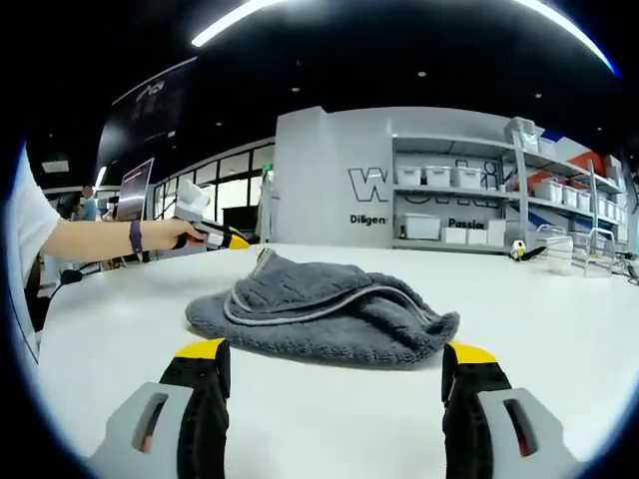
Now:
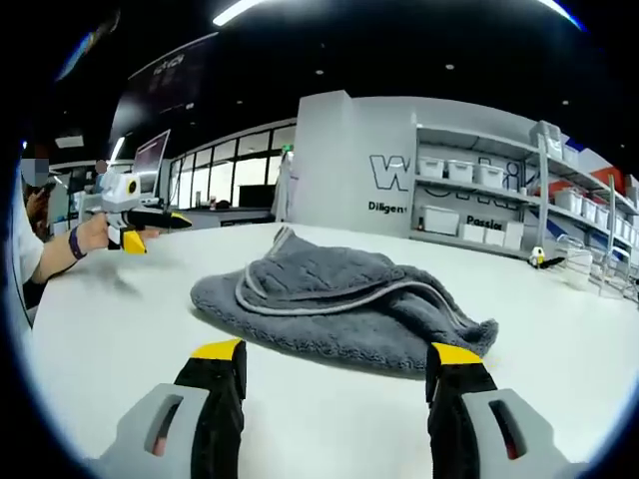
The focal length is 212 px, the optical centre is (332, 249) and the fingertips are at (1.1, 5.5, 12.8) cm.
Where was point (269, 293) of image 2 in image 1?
[253, 307]
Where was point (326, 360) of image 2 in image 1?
[303, 358]
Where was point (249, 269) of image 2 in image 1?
[234, 288]
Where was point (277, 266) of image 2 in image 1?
[258, 284]
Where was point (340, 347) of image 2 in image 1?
[313, 346]
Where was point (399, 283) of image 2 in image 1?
[367, 289]
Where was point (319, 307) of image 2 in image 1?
[297, 316]
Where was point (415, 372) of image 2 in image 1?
[381, 363]
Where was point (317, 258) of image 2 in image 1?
[293, 274]
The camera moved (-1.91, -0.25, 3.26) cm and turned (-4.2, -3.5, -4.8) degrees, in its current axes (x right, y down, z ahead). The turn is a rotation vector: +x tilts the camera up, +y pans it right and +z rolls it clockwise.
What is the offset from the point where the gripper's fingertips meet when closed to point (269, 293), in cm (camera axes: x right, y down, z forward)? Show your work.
In image 1: (253, 307)
Lens distortion: too large to triangulate
Depth ~ 23.3 cm
Right of the camera ~ -7.3 cm
Down from the camera ~ 5.0 cm
Offset = (right, down, depth) - fingertips = (-7.3, 5.0, 23.3) - (1.1, 5.5, 12.8) = (-8.4, -0.5, 10.5) cm
If I closed now, would that point be between the fingertips? no
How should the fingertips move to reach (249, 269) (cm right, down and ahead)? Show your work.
In image 1: (234, 288)
Lens distortion: small
With the camera's turn undone = (234, 288) rotated by (4.2, 3.5, 4.8) degrees = (248, 264)
Shift in y = 264 - 269 = -5 px, too small to triangulate
Depth ~ 24.5 cm
Right of the camera ~ -10.2 cm
Down from the camera ~ 2.5 cm
Offset = (right, down, depth) - fingertips = (-10.2, 2.5, 24.5) - (1.1, 5.5, 12.8) = (-11.3, -3.0, 11.7) cm
If I closed now, would that point be between the fingertips? no
